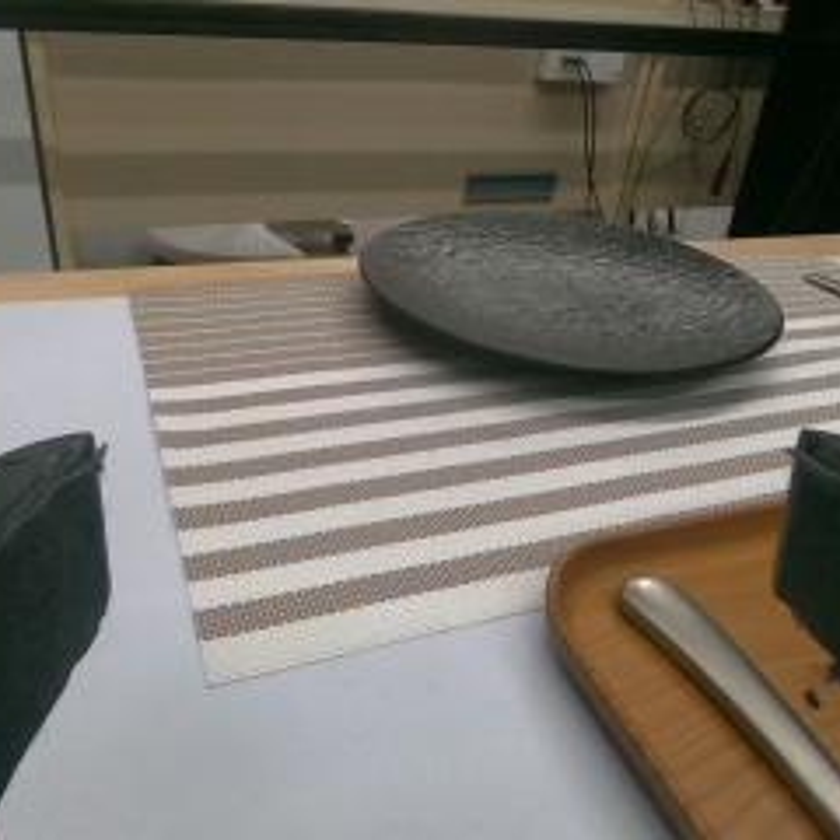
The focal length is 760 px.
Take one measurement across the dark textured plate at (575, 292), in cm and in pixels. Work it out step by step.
Real size ≈ 20.1 cm
Edges: (361, 257), (782, 327)
Size in pixels = √((782 - 361)² + (327 - 257)²) = 427 px
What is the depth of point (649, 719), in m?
0.181
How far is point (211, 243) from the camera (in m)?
1.923
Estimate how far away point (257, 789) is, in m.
0.164
